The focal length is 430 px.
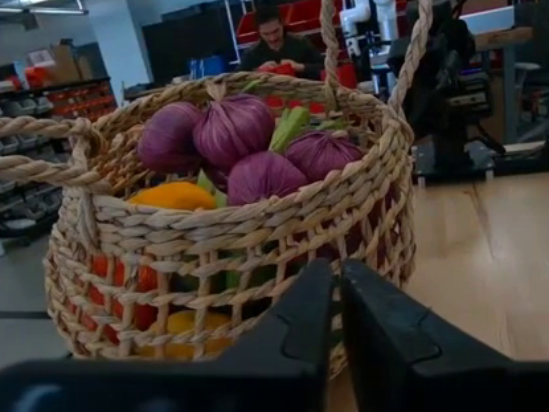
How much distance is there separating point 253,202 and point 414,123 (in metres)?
0.372

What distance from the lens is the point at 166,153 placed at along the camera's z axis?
28.4 cm

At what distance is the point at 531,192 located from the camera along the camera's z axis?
570 mm

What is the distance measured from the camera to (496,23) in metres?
2.033

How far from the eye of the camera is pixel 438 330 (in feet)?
0.219

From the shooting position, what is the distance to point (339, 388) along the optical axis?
1.073 ft

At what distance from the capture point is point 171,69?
18.060 ft

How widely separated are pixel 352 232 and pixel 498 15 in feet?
7.374

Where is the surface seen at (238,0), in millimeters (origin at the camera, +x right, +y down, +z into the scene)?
(-422, -2475, 5190)

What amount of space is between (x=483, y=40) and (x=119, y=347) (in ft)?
7.293

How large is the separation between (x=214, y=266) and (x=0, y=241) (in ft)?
13.826

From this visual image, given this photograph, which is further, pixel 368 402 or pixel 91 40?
pixel 91 40

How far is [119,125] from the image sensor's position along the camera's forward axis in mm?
370

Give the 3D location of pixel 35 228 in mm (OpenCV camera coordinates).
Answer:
(-2102, 199, 3899)

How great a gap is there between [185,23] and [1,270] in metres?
3.539

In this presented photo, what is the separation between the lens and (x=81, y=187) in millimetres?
238

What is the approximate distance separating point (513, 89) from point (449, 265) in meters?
2.079

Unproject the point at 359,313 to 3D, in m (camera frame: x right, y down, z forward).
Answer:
(0.018, 0.022, 0.088)

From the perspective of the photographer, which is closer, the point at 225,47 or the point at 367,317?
the point at 367,317

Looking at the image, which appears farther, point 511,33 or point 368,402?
point 511,33

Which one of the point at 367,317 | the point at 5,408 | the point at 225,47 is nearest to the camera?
the point at 5,408

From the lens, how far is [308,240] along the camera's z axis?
9.66 inches

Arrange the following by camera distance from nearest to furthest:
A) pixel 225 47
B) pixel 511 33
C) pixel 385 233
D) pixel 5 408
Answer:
1. pixel 5 408
2. pixel 385 233
3. pixel 511 33
4. pixel 225 47
